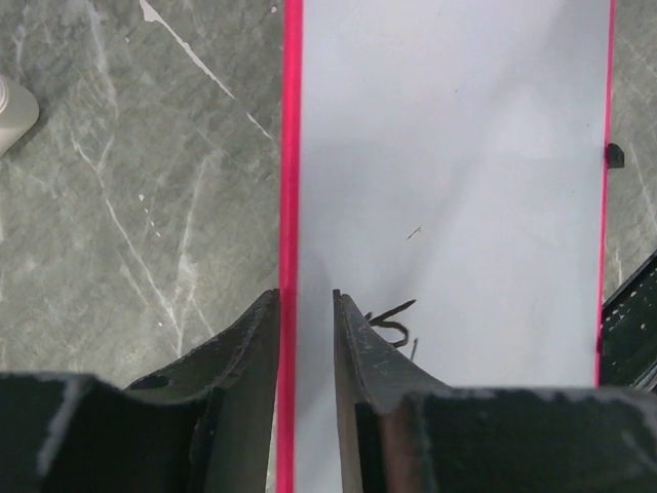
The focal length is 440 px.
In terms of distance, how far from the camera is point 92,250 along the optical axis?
32.1 cm

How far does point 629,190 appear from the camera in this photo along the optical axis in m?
0.38

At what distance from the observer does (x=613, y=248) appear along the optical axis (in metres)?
0.38

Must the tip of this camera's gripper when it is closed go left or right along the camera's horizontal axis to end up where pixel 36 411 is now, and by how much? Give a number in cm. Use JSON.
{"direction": "left", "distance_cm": 1.6}

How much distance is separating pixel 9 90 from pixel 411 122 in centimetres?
25.1

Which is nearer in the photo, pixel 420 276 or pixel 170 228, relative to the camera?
pixel 420 276

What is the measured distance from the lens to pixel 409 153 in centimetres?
18.5

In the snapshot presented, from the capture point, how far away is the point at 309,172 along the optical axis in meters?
0.16

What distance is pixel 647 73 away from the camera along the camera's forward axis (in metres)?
0.38

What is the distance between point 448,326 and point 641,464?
0.571 ft

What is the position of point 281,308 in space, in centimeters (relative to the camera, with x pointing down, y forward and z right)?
(2.1, 15.1, -1.6)

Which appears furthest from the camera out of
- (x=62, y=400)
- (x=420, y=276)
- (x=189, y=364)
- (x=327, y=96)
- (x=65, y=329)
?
(x=65, y=329)

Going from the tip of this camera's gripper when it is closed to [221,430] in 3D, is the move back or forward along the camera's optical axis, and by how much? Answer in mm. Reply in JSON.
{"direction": "back", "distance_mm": 77}

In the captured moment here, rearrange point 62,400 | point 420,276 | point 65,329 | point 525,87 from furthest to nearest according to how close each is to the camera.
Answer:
point 65,329, point 525,87, point 420,276, point 62,400

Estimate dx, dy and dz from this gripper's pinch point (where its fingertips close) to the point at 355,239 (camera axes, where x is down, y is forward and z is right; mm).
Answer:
(-21, 25, 17)

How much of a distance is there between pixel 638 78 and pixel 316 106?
0.36 metres

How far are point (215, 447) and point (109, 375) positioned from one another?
30.0 centimetres

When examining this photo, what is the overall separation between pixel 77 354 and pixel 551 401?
1.169ft

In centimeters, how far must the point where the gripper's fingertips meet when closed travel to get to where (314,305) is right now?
1.5

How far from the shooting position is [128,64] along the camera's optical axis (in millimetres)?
322

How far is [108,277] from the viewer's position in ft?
1.06

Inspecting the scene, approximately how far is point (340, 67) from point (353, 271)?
0.255 feet

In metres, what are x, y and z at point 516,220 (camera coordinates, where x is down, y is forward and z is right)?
(-0.013, 0.218, 0.093)

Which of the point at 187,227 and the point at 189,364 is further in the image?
the point at 187,227

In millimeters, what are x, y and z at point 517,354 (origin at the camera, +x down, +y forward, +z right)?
(55, 225, 97)

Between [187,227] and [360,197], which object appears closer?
[360,197]

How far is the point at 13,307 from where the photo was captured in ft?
1.03
